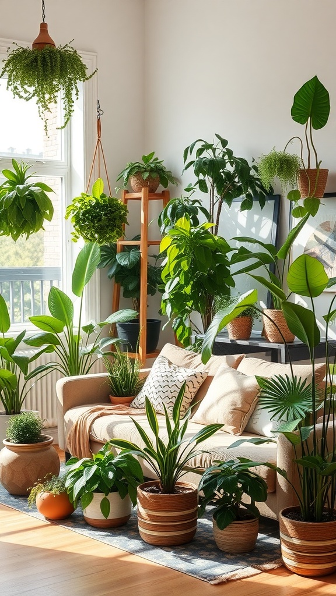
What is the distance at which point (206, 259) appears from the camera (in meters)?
4.73

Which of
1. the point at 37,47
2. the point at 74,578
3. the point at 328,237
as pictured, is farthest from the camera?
the point at 328,237

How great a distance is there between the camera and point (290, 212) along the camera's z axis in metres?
4.99

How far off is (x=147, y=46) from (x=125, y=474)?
3.94 meters

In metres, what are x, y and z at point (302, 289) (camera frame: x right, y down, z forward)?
(0.56, -0.04, 3.08)

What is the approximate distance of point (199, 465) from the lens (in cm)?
386

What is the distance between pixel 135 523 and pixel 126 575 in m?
0.73

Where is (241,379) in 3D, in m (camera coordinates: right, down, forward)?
(0.41, 0.46, 4.14)

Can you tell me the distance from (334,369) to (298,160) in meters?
1.72

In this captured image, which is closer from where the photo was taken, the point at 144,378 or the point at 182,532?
the point at 182,532

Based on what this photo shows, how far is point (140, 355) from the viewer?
566 centimetres

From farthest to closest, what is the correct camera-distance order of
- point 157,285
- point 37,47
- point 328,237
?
point 157,285 > point 328,237 > point 37,47

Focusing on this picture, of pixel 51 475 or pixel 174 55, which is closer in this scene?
pixel 51 475

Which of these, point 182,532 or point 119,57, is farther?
point 119,57

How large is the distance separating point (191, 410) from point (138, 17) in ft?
11.6

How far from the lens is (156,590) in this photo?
3.08 meters

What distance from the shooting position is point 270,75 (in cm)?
515

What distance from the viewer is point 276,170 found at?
15.5 ft

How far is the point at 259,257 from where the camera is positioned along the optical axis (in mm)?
3361

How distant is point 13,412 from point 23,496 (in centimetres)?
60

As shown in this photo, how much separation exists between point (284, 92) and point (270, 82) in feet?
0.52

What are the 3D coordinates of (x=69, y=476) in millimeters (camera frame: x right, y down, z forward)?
(-511, 933, 3869)

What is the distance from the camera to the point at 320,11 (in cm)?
476
